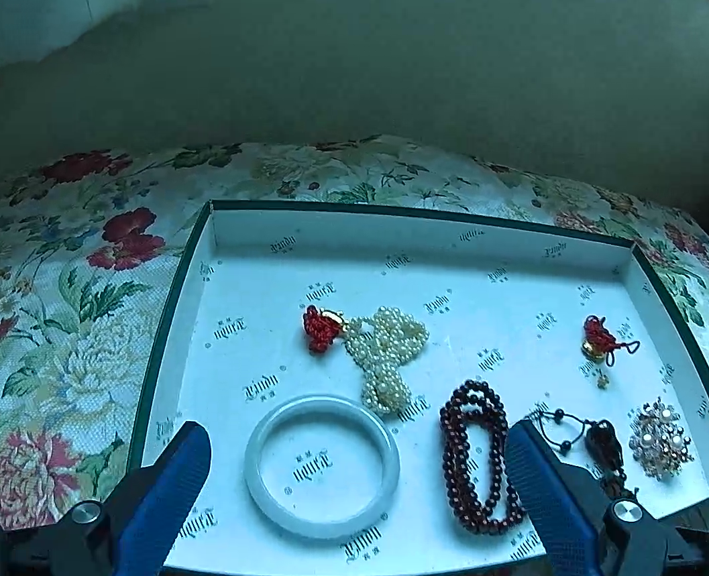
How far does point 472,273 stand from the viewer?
0.916ft

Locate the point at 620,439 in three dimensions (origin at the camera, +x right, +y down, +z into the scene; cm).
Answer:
(15.9, 8.7, 19.7)

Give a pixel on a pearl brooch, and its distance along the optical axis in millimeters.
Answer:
[661, 438], 183 millimeters

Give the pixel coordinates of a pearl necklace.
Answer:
[390, 355]

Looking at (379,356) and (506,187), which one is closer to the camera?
(379,356)

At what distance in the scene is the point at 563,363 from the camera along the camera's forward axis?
23.3 centimetres

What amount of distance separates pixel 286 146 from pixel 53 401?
12.99 inches

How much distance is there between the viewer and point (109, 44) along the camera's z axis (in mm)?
338

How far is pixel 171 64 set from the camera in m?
0.371

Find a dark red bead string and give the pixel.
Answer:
(477, 465)

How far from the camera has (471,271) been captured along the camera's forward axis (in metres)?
0.280

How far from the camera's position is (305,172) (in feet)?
1.189

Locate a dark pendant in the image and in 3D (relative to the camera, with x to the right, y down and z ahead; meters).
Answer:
(604, 445), at (0.136, 0.083, 0.183)

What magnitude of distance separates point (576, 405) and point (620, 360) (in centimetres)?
6.2

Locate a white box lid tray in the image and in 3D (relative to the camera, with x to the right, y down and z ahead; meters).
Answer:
(239, 261), at (-0.075, -0.018, 0.263)

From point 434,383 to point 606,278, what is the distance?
7.70 inches

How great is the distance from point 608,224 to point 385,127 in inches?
11.04

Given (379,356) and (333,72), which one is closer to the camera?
(379,356)

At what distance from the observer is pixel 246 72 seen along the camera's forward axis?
393 mm

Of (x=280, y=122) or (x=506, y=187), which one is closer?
(x=506, y=187)

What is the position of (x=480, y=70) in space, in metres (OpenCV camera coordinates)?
(0.147, -0.259, 0.424)

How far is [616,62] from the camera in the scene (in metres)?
0.407

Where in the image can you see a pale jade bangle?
(322, 467)
